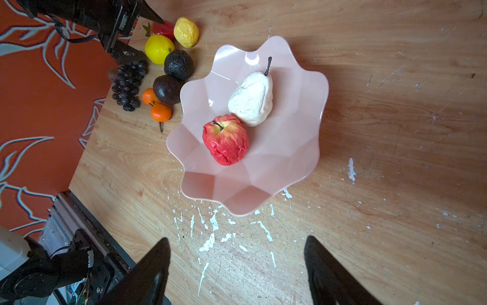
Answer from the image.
[request] If the photo were read like a map with north at the top, which of the small yellow fruit at (x=186, y=32) or the red apple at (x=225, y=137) would be further south?
[reply] the red apple
[request] Suppose a depth sensor read the small yellow fruit at (x=186, y=32) as exactly as far away as the red apple, and the reading for the red apple was accurate. Was the reading for the small yellow fruit at (x=186, y=32) too high or too low?
[reply] too low
[request] When a scanner sweeps this picture from top to bottom, does it reach the small yellow fruit at (x=186, y=32) later than the small orange at (x=149, y=98)?
[reply] no
[request] A person stands across from the camera looking straight at it. To that person, is the small orange at (x=149, y=98) on the right or left side of the red apple?
[reply] right
[request] If the camera were focused on the red apple, would switching to the small orange at (x=149, y=98) mean focusing nearer?
[reply] no
[request] If you had to nudge the small yellow fruit at (x=186, y=32) into the gripper's reach, which direction, right or left, in the camera frame would you nudge it?
[reply] right
